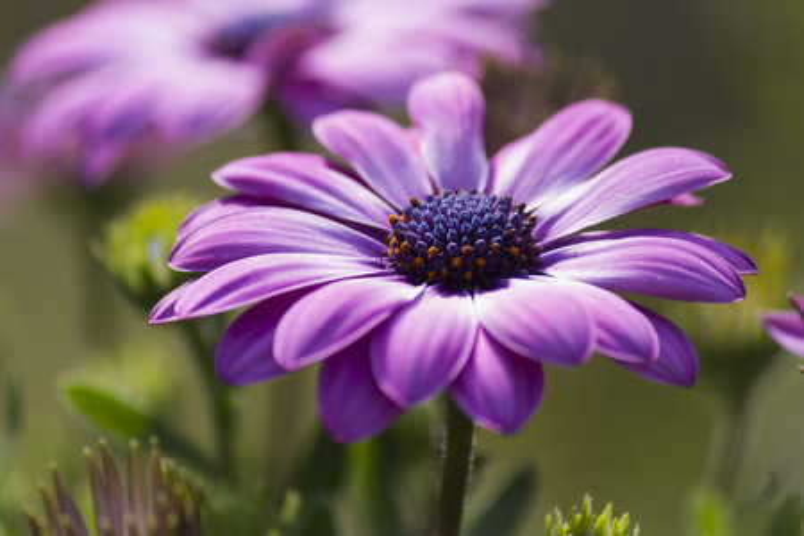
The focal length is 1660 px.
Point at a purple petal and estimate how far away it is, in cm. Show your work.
Position in the image: (267, 238)
Opposite edges: (174, 245), (381, 243)
Apparent size = √((381 − 174)² + (245 − 243)²) = 207 px
Actual size ≈ 2.1 cm
Distance = focal length × actual size ÷ apparent size = 1660 × 2.1 ÷ 207 = 16.8 cm
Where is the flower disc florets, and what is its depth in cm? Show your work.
Position in the image: (461, 240)
Opposite edges: (388, 240), (533, 240)
Apparent size = 533 − 388 = 145 px
Actual size ≈ 1.6 cm
Distance = focal length × actual size ÷ apparent size = 1660 × 1.6 ÷ 145 = 18.3 cm
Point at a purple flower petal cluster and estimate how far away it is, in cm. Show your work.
Position in the image: (447, 259)
Opposite edges: (152, 313), (742, 254)
Apparent size = √((742 − 152)² + (313 − 254)²) = 593 px
Actual size ≈ 5.9 cm
Distance = focal length × actual size ÷ apparent size = 1660 × 5.9 ÷ 593 = 16.5 cm
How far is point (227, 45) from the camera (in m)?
0.262
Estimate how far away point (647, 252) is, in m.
0.161
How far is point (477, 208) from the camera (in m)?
0.187
